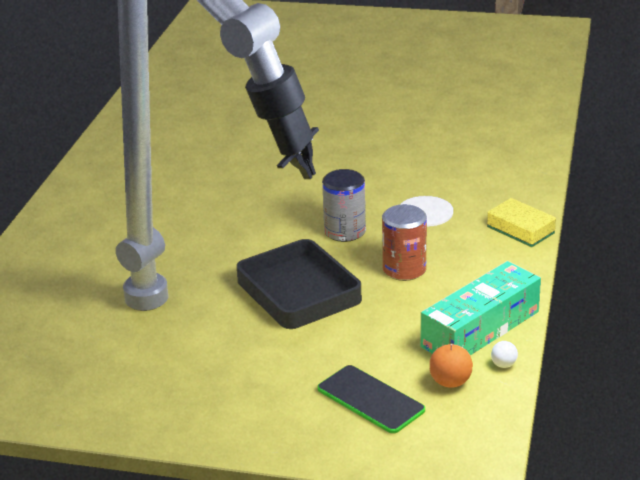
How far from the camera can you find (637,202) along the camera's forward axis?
3.685 meters

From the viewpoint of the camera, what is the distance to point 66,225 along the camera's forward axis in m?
2.439

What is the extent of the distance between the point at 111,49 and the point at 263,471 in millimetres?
3069

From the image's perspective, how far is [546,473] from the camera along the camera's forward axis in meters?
2.776

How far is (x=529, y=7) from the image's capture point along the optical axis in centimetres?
487.7

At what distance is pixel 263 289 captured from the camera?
7.155ft

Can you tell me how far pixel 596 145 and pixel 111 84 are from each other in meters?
1.601

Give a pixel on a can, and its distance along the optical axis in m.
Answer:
[344,205], 2.313 m

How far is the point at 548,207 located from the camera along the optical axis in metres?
2.432

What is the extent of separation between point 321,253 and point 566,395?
0.954 m

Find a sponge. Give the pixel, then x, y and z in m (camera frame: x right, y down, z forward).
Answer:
[521,222], at (0.350, -0.030, 2.328)

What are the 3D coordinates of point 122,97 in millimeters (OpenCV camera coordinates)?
(-294, -212, 2000)

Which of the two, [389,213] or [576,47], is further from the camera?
[576,47]

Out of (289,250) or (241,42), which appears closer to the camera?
(241,42)

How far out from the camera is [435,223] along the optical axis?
2.391 m

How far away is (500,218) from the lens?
7.698 feet

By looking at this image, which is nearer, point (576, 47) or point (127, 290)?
point (127, 290)

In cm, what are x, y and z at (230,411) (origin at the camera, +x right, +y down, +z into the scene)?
(-13.2, 25.2, 197.2)

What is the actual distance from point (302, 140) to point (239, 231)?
58.2 centimetres
